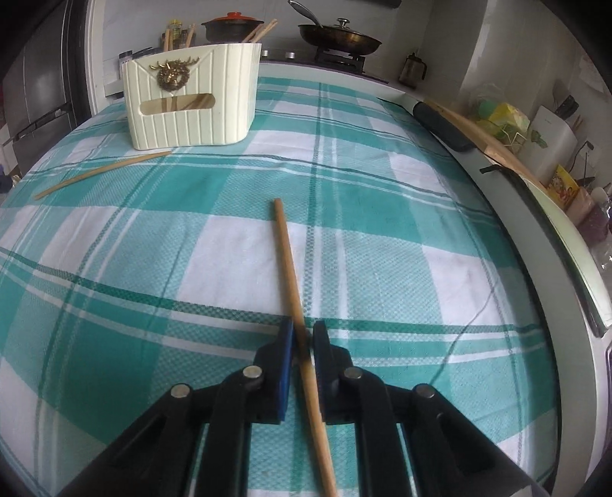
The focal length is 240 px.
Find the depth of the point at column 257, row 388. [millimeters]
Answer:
Around 73 mm
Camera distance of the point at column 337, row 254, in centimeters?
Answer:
Around 16.7 cm
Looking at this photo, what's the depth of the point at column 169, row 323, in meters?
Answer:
Around 0.118 m
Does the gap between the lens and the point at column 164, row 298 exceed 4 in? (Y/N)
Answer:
Y
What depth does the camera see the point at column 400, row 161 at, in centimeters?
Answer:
Around 28.3 cm
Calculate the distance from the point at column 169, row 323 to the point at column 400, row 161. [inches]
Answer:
Around 12.7 in
